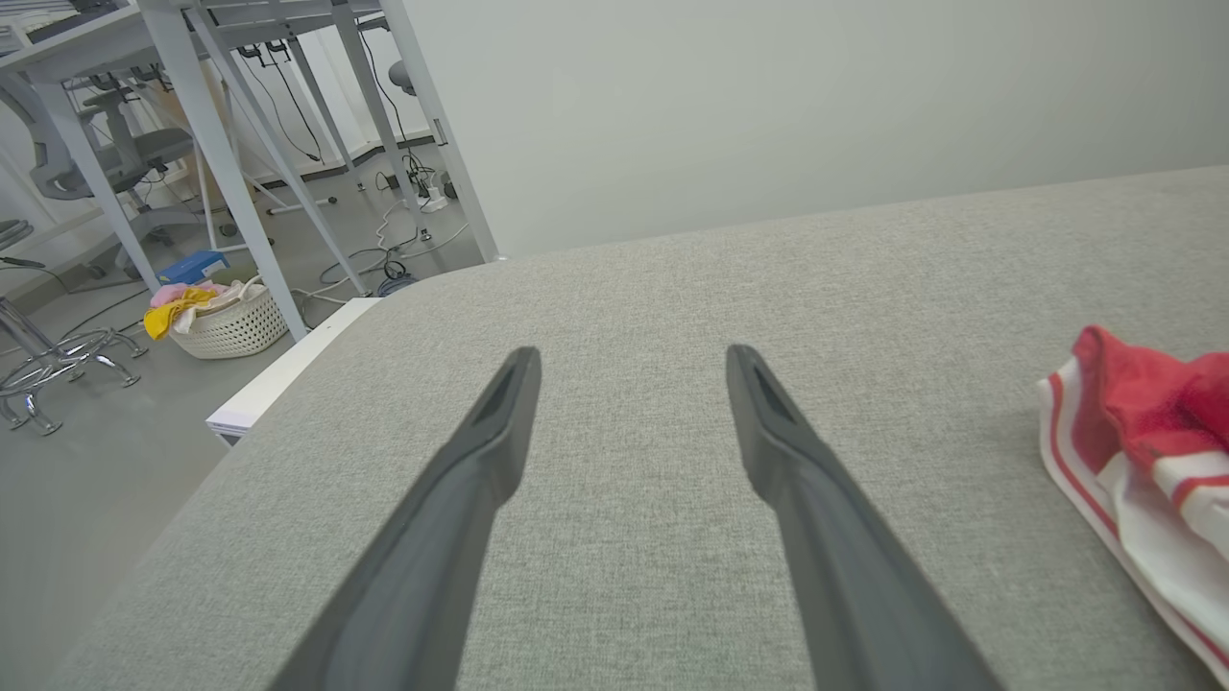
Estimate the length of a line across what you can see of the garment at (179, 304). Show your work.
Physical span ≈ 16.5 cm
Opposite edges: (147, 330), (200, 288)
Span in the image = √((200 − 147)² + (330 − 288)²) = 68 px
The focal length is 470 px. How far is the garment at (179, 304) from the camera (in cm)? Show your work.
Distance from the camera = focal length × physical span / span in the image = 470 × 16.5 / 68 = 114.0 cm
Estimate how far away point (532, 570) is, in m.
0.193
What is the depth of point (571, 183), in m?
0.659
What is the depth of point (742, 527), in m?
0.186
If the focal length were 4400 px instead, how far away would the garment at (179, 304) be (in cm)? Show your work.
Distance from the camera = focal length × physical span / span in the image = 4400 × 16.5 / 68 = 1067.6 cm
